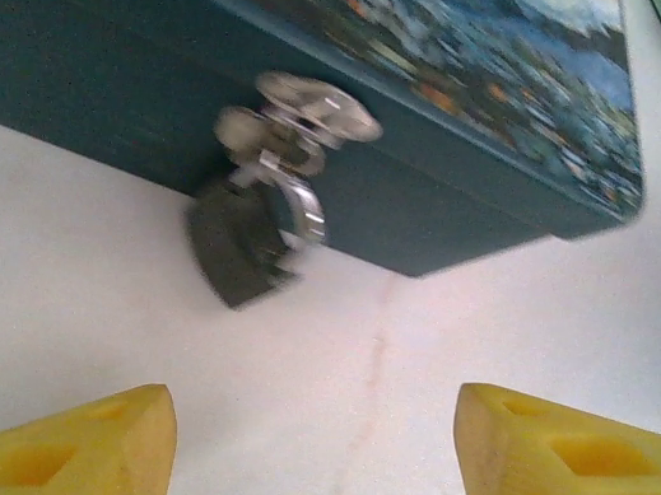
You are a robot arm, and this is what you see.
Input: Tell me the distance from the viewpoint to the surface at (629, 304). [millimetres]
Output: 249 millimetres
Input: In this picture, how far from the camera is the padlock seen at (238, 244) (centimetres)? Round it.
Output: 12 centimetres
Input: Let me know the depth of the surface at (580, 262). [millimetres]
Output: 237 millimetres
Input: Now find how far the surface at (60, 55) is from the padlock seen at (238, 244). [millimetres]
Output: 55 millimetres
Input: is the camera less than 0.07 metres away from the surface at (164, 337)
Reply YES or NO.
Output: NO
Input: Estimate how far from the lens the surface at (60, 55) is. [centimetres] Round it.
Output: 9 centimetres
